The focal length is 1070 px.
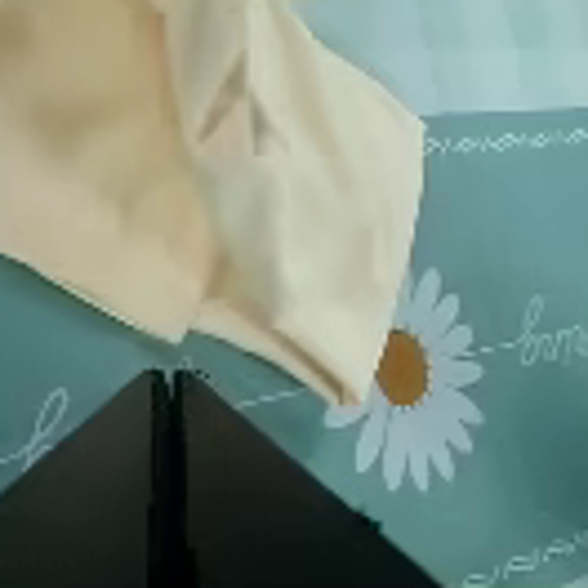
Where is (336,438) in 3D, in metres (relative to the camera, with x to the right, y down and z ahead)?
(0.020, 0.069, 0.516)

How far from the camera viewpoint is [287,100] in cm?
50.2

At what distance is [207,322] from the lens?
1.538ft

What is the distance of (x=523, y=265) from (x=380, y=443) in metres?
0.158

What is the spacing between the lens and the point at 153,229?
1.488 ft

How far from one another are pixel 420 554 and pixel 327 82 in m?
0.236

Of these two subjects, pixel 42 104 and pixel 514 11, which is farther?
pixel 514 11

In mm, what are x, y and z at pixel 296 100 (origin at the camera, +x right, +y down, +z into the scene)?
(1, -92, 505)

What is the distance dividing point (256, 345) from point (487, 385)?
0.530ft

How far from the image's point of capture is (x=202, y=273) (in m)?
0.466

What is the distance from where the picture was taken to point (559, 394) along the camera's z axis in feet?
2.057

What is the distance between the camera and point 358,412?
527 millimetres

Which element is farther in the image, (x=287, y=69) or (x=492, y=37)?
(x=492, y=37)

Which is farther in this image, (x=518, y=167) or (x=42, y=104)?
(x=518, y=167)

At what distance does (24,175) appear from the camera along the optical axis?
1.394ft

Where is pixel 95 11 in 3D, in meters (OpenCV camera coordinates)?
(-0.086, -0.124, 0.457)

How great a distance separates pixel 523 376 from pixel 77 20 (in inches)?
12.43

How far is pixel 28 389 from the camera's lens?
0.418 meters

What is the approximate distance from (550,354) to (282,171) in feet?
0.738

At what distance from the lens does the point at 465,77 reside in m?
0.626

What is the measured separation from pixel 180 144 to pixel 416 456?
20.1 cm
